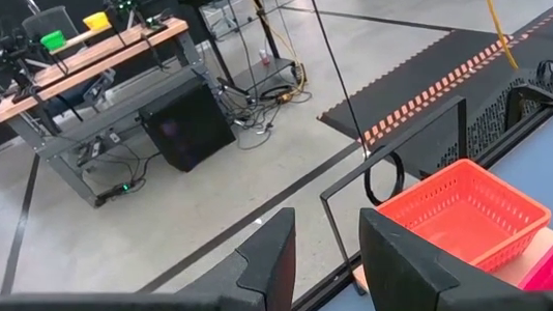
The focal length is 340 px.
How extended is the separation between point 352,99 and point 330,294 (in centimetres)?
210.3

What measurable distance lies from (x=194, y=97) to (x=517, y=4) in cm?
275.8

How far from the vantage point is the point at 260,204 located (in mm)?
1874

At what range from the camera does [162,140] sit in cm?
225.6

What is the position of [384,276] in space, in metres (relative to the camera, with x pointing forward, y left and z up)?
(0.078, -0.026, -0.029)

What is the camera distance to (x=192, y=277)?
1.642 metres

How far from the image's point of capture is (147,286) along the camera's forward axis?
5.573ft

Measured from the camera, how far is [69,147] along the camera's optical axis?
2.331 metres

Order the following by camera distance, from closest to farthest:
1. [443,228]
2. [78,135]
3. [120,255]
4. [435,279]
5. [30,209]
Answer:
[435,279] → [443,228] → [120,255] → [78,135] → [30,209]

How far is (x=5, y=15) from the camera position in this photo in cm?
354.1

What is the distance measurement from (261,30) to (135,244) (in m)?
2.686

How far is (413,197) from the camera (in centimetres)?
37.8

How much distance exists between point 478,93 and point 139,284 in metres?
2.200

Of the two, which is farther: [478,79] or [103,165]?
[103,165]

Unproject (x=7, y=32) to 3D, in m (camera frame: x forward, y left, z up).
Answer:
(2.253, 1.715, 0.784)

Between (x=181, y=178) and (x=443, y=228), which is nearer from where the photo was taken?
(x=443, y=228)

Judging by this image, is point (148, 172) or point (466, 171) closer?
point (466, 171)

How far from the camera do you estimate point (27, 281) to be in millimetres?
2062

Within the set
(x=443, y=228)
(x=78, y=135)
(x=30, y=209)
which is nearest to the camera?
(x=443, y=228)

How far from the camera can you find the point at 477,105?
1878mm

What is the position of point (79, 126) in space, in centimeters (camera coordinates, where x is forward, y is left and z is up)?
(231.2, 131.6, 18.9)

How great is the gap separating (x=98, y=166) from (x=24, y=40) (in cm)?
101.8

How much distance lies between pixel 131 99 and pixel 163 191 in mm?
660
